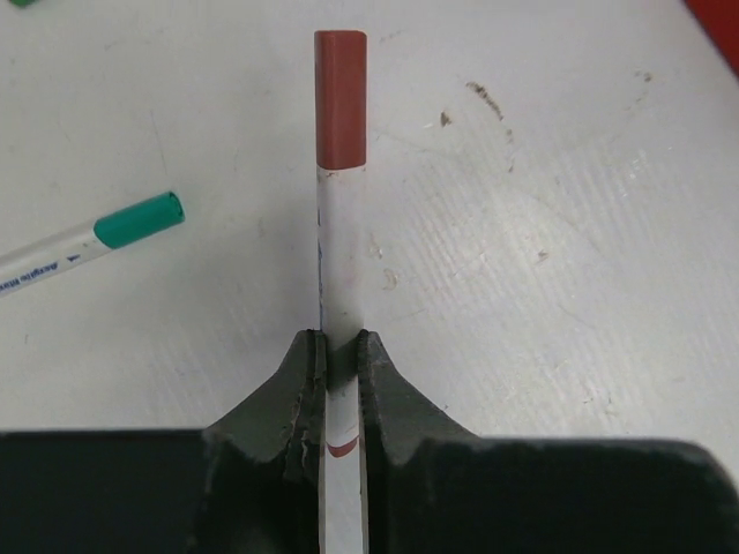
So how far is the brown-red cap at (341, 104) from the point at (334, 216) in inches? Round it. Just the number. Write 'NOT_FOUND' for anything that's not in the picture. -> 1
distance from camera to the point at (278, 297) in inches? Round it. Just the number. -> 7
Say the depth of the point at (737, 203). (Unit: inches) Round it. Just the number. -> 7
